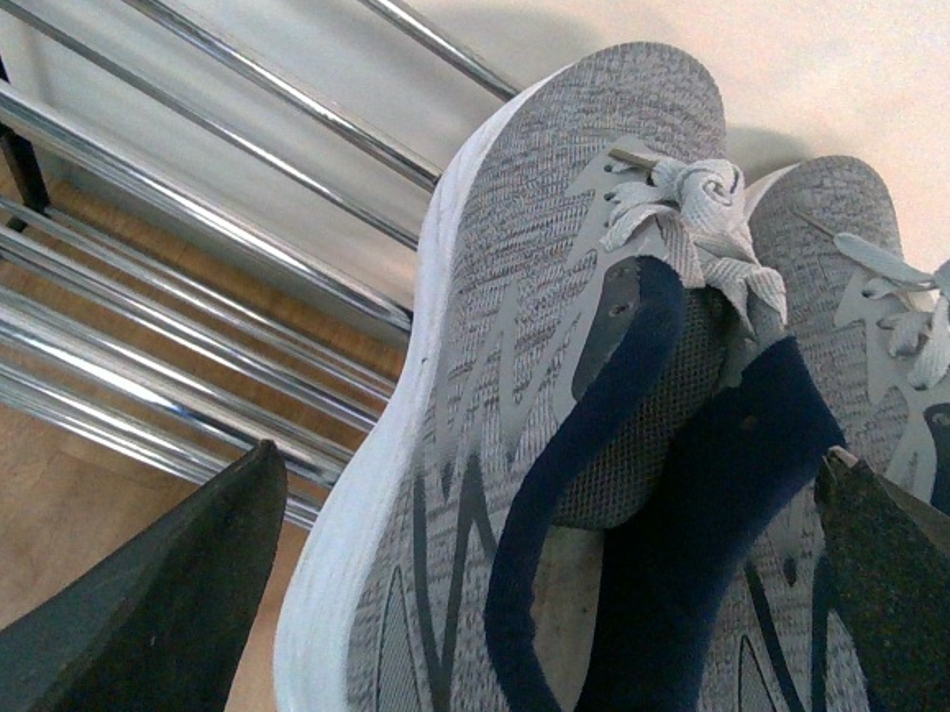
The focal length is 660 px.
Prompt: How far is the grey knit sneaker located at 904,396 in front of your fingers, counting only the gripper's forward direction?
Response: The forward distance from the fingertips along the gripper's pointing direction to the grey knit sneaker located at 904,396 is 8.8 cm.

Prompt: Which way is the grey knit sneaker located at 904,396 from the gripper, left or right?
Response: To grasp the grey knit sneaker located at 904,396, the jaws have to slide right.

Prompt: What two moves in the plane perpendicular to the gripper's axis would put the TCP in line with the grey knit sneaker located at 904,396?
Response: The sideways and vertical offset from the gripper's axis to the grey knit sneaker located at 904,396 is 12.2 cm right and 5.1 cm down.

